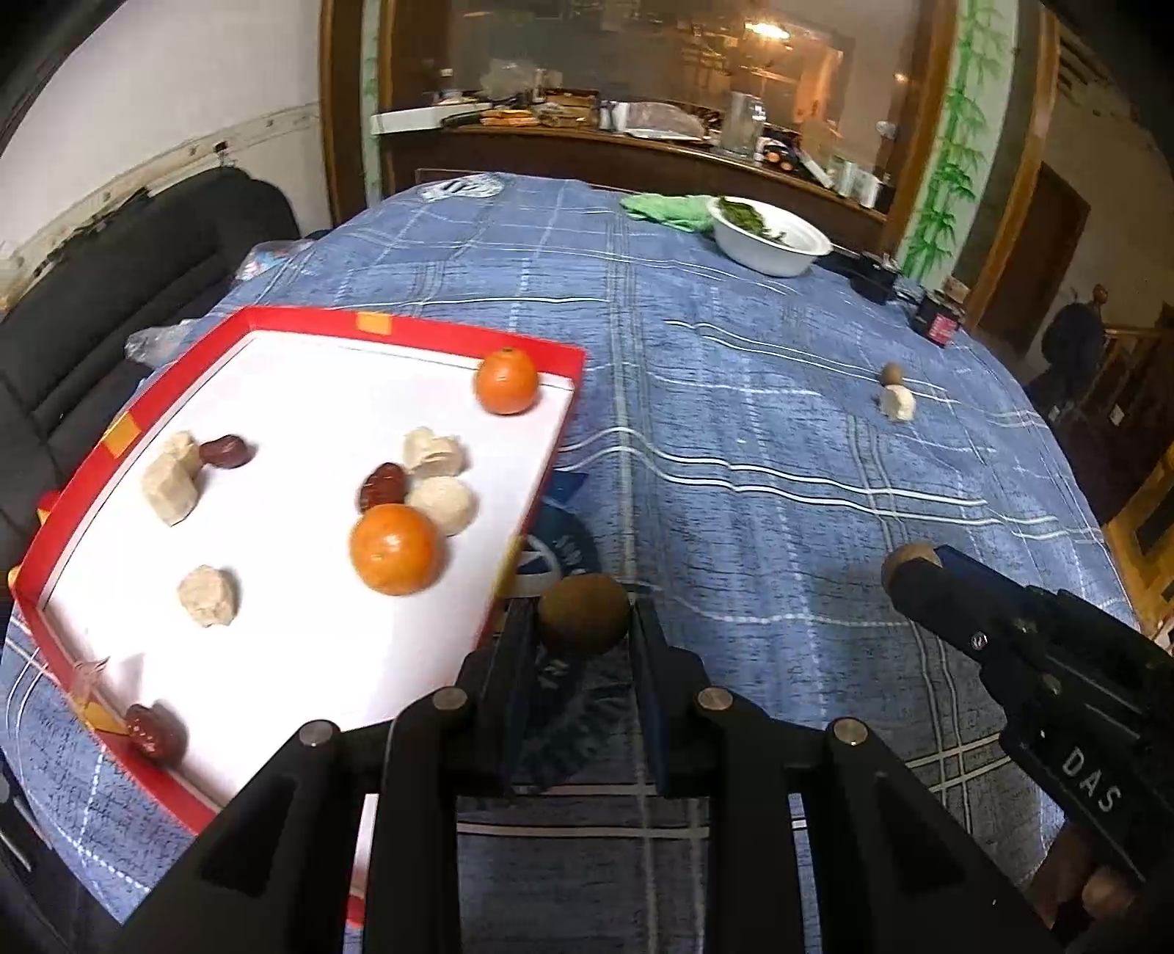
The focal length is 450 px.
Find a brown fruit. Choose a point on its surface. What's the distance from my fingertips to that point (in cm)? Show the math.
Where the fingertips would meet: pixel (581, 615), depth ≈ 13.1 cm
Brown fruit: pixel (582, 612), depth ≈ 11.3 cm
Ahead = object depth − fingertip depth = 11.3 − 13.1 = -1.8 cm
Right of the fingertips ≈ 0.0 cm
Down from the fingertips ≈ -0.5 cm
Distance = √(ahead² + right² + down²) = √((-1.8)² + 0.0² + (-0.5)²) = 1.9 cm
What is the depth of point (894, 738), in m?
0.130
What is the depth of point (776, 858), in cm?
4.1
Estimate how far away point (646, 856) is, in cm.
10.2
